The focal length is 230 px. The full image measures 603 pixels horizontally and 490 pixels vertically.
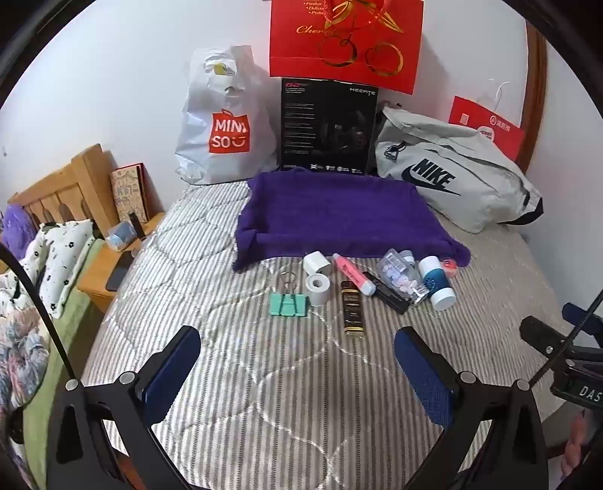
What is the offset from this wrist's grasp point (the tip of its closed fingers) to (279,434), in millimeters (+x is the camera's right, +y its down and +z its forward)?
(-18, 130, 45)

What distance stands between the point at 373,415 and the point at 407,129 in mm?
510

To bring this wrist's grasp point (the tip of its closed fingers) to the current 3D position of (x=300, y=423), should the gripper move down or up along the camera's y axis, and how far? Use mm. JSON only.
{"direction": "down", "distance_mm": 122}

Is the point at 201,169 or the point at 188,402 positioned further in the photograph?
the point at 201,169

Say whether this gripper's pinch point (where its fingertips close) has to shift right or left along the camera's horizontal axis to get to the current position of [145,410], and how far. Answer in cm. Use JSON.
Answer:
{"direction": "left", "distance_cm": 5.1}

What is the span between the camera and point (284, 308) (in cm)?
27.3

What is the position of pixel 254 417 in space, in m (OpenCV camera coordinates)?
(-0.043, 0.153, 0.187)

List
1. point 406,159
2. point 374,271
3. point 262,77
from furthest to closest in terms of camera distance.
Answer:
point 406,159 → point 262,77 → point 374,271

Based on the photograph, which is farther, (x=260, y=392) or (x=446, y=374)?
(x=260, y=392)

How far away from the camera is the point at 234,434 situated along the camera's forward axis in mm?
172

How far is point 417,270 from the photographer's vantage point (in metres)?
0.33

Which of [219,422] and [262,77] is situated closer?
[219,422]

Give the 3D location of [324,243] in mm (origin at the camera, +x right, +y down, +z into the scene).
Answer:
(37, -25, 321)

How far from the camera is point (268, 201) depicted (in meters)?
0.42

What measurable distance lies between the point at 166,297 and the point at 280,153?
0.42 metres

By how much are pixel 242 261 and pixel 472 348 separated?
342mm

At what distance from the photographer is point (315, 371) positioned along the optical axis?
0.735ft

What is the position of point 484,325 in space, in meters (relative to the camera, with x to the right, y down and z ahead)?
(0.276, 0.094, 0.251)

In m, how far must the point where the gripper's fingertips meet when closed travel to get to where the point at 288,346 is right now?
0.13

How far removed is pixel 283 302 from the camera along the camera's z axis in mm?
273

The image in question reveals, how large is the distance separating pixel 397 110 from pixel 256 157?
0.34 meters

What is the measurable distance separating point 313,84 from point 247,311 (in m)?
0.45

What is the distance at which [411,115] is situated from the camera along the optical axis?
0.39m

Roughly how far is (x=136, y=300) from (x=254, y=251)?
0.19 metres

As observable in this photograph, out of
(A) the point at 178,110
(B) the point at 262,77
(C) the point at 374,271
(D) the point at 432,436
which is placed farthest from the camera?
(A) the point at 178,110

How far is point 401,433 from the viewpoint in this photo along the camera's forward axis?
0.556 ft

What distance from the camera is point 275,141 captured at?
19.12 inches
